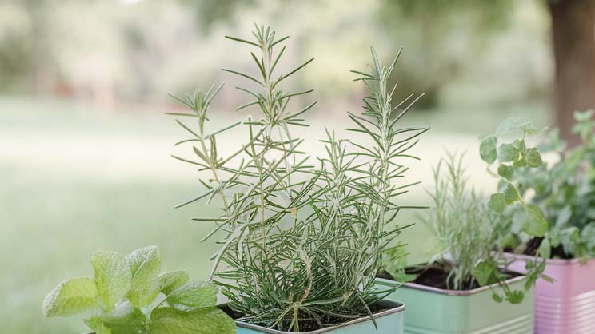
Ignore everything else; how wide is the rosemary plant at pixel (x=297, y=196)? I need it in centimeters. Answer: 14.0 cm
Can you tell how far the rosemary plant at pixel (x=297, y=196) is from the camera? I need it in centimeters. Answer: 85.0 cm
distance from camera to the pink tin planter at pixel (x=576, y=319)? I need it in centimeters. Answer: 110.0 cm
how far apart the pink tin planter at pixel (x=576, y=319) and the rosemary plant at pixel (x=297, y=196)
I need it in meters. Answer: 0.343 m
